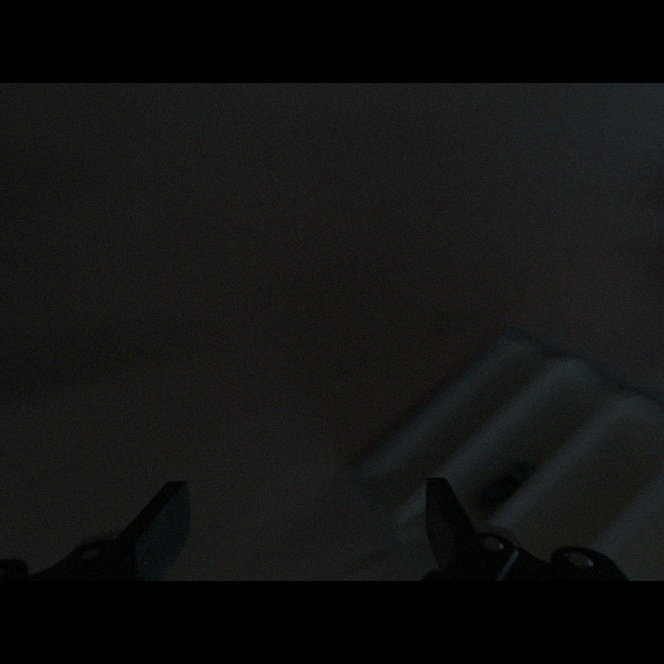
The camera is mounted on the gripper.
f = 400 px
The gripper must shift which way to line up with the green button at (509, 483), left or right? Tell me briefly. right
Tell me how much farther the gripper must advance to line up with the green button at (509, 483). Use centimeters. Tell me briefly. About 29.6cm along the axis.
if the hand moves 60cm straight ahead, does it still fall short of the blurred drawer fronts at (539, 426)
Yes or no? no
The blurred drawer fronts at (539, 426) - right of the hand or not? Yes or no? yes
